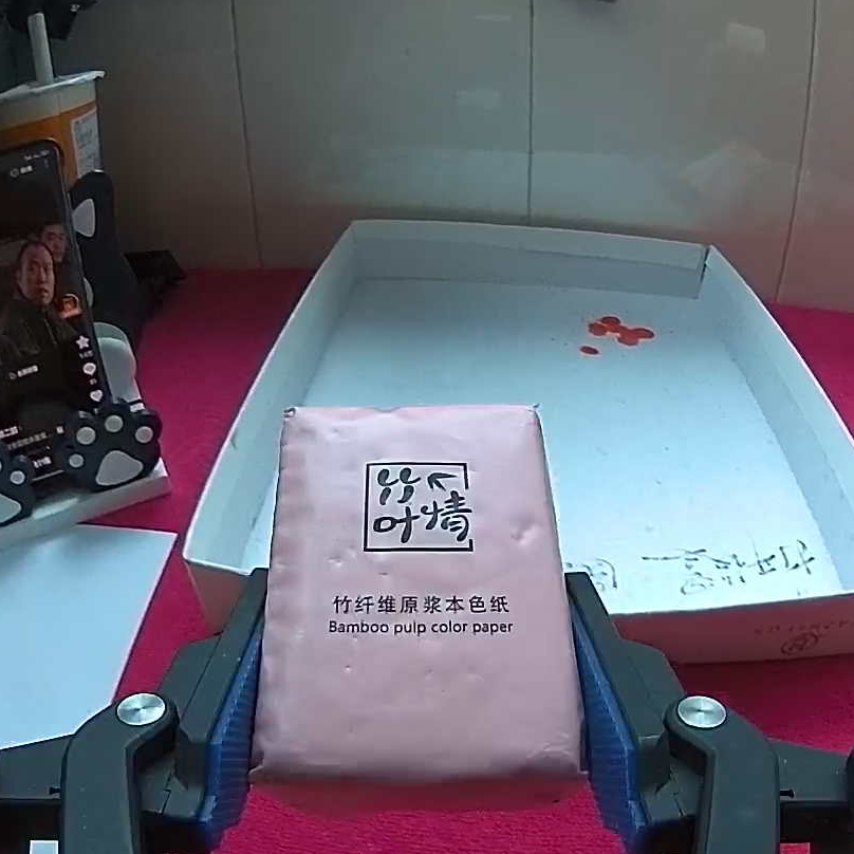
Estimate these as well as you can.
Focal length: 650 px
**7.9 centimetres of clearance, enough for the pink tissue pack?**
yes

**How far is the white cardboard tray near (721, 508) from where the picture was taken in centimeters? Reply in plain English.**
The white cardboard tray near (721, 508) lies at roughly 26.0 centimetres from the camera.

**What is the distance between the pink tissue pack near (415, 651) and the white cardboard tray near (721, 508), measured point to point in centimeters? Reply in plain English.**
A string stretched from the pink tissue pack near (415, 651) to the white cardboard tray near (721, 508) would measure 21.4 centimetres.

